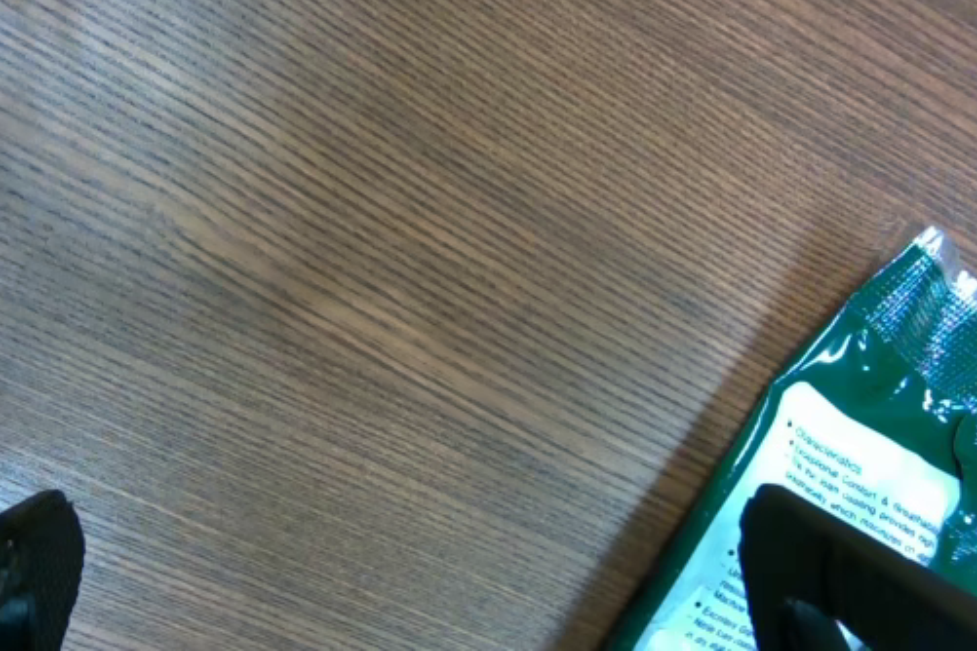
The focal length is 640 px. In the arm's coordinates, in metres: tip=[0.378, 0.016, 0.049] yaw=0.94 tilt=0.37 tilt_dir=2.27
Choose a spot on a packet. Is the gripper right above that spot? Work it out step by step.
Packet: pixel (888, 429)
Where the gripper would land: (384, 415)
Gap right in the picture ≈ 0.135 m
Gap up in the picture ≈ -0.007 m
Picture right, in the arm's axes = (cos(yaw), sin(yaw)) = (cos(0.94), sin(0.94)) = (0.590, 0.808)
Picture up, in the arm's axes = (-sin(yaw), cos(yaw)) = (-0.808, 0.590)
Move = gap right · picture right + gap up · picture up = 0.135 · (0.590, 0.808) + (-0.007) · (-0.808, 0.590) = (0.085, 0.105) m
New position = tip + move = (0.378, 0.016) + (0.085, 0.105) = (0.463, 0.121) m
Distance to move = √(0.085² + 0.105²) = 0.135 m
Lined up (within 0.02 m)? 0.135 ≥ 0.02, so no
